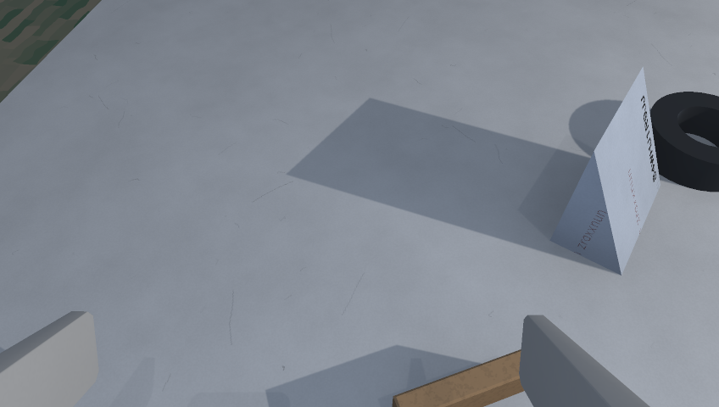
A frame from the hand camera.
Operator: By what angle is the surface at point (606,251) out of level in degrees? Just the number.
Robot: 90
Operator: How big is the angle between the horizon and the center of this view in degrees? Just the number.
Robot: 51
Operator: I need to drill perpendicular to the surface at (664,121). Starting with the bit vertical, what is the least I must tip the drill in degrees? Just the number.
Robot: 0
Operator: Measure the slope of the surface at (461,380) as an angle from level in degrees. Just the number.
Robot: 0
